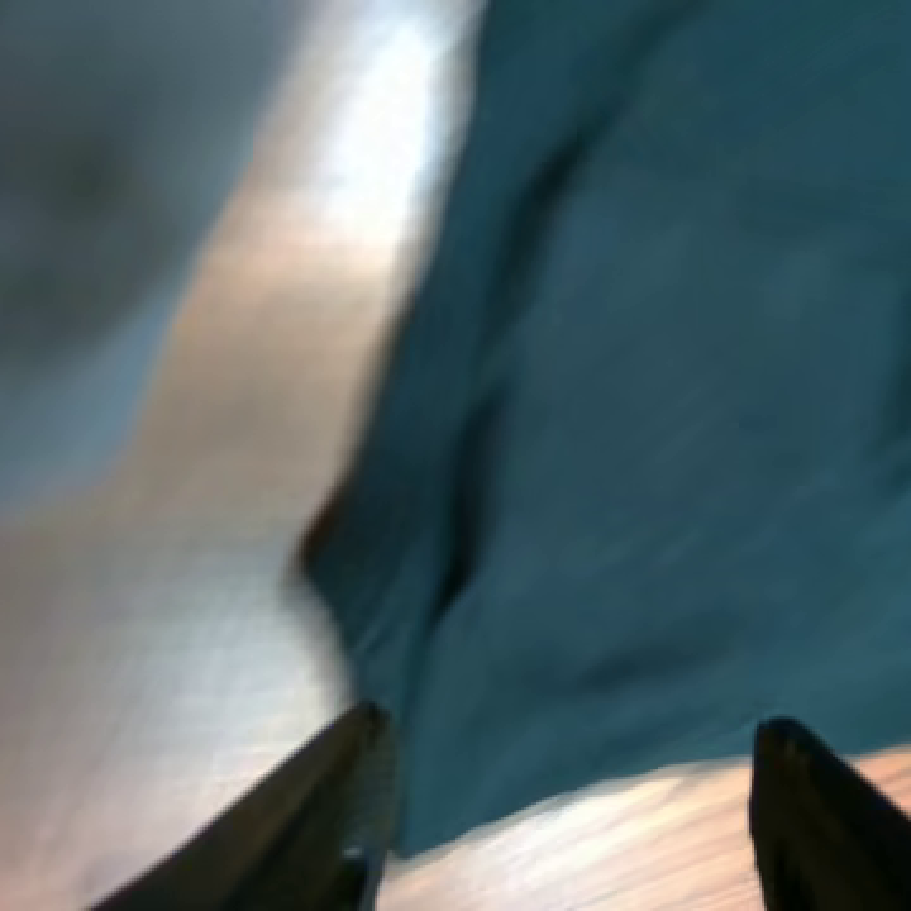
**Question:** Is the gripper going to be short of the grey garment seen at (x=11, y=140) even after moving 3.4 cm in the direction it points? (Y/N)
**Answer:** Y

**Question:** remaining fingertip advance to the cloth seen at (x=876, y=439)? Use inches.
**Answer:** 5.2 in

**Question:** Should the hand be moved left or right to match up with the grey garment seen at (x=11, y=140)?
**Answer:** left

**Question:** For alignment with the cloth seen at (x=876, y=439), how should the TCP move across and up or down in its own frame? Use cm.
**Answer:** 8.1 cm right and 2.2 cm down

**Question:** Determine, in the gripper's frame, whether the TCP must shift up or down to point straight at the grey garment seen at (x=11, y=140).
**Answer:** up

